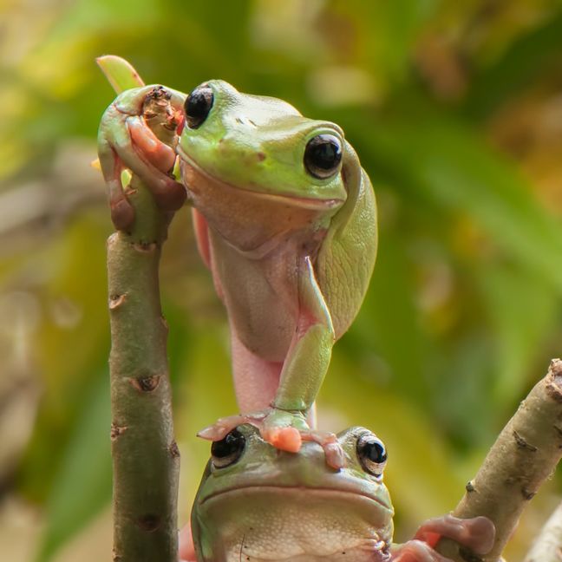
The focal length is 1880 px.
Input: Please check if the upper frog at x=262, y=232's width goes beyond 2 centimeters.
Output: yes
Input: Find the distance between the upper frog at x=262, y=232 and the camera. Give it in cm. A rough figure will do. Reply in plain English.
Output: It's roughly 29 centimeters from the lens.
